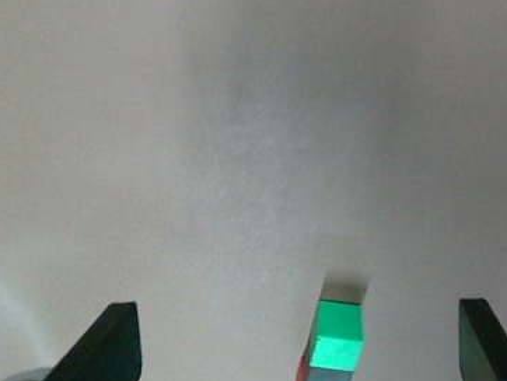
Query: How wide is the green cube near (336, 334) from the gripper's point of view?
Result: About 1.5 in across.
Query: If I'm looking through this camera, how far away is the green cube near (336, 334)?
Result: 16.5 in, roughly.
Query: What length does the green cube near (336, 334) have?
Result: close to 2.2 in
